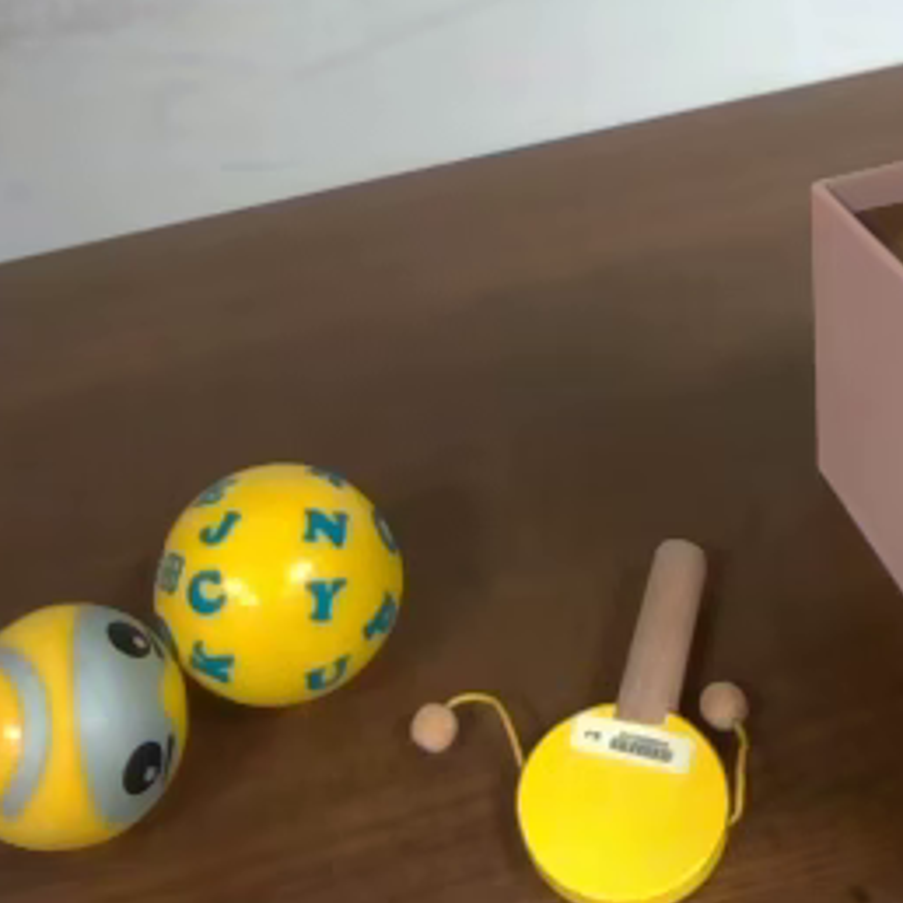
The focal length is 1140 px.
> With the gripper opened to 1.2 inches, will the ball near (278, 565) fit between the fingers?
no
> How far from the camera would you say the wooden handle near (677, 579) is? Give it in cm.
~31.3 centimeters
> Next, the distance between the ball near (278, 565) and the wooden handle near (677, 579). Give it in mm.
~109 millimeters
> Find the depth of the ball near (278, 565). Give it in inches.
~11.1 inches
